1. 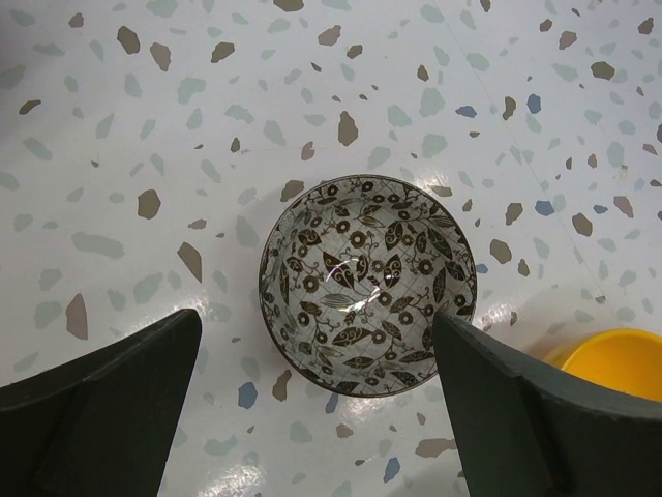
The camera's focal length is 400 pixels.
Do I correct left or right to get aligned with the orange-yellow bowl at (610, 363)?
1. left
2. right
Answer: 2
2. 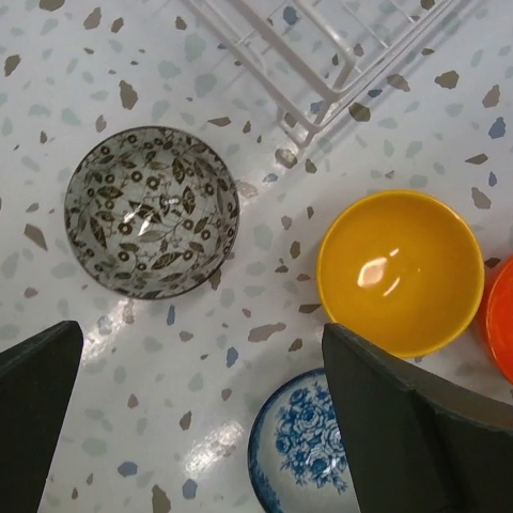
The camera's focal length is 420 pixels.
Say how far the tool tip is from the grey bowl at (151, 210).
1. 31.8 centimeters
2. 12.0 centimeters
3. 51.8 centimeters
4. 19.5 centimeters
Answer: 4
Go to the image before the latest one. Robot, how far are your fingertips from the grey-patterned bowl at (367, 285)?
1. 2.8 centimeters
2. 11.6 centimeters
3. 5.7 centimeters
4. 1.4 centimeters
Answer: 2
